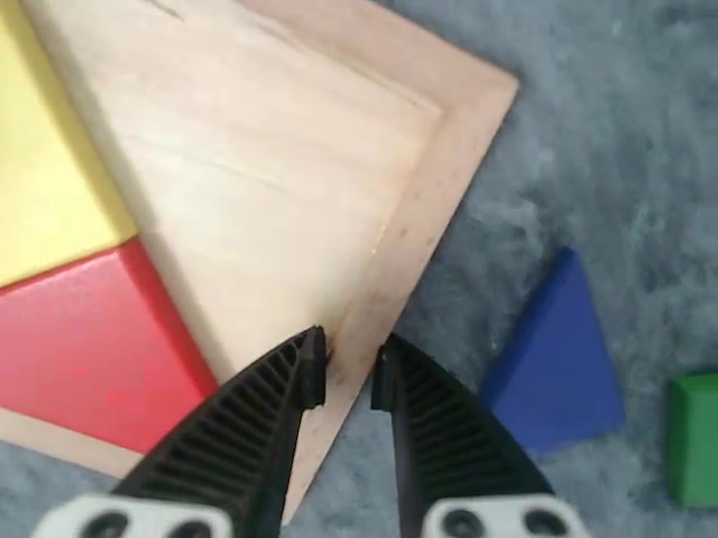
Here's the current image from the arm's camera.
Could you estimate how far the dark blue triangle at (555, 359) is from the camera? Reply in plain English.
The z-distance from the camera to the dark blue triangle at (555, 359) is 124 mm.
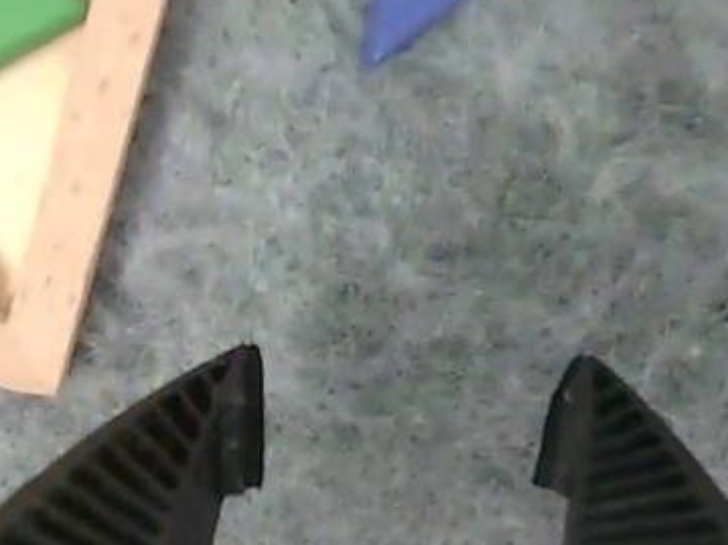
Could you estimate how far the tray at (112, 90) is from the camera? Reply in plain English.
The z-distance from the camera to the tray at (112, 90) is 134 mm.
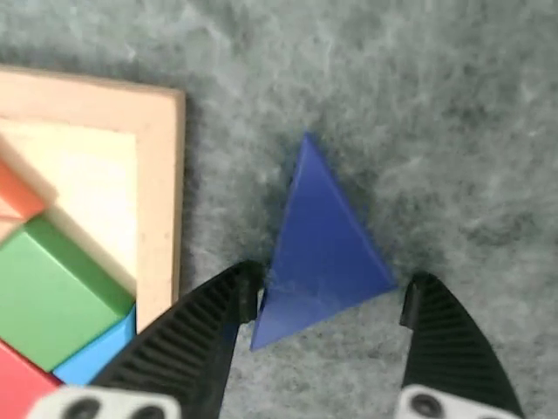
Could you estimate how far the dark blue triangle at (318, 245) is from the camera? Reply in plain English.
The z-distance from the camera to the dark blue triangle at (318, 245) is 111 mm.
